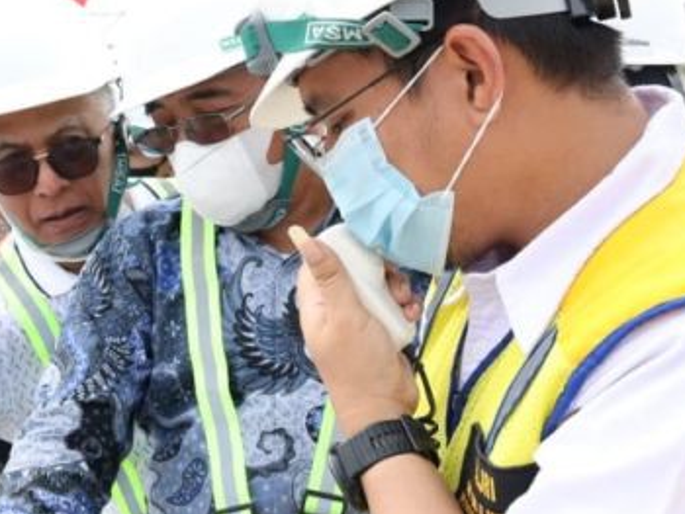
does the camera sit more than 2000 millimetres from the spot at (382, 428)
no

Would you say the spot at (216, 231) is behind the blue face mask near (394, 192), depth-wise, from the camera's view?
yes

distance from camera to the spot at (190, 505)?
It's roughly 1562 millimetres from the lens.

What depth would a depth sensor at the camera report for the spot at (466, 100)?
Approximately 1130 millimetres.

